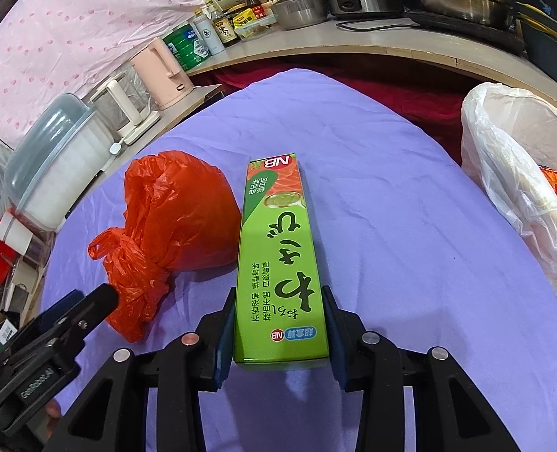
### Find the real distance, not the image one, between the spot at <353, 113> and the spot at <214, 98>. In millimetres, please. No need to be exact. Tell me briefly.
I get 506mm.

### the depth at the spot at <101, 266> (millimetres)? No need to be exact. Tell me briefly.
Maybe 236mm.

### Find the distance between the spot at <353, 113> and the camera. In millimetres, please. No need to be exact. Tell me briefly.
It's about 235mm away.

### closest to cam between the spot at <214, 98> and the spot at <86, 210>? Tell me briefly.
The spot at <86, 210> is nearer.

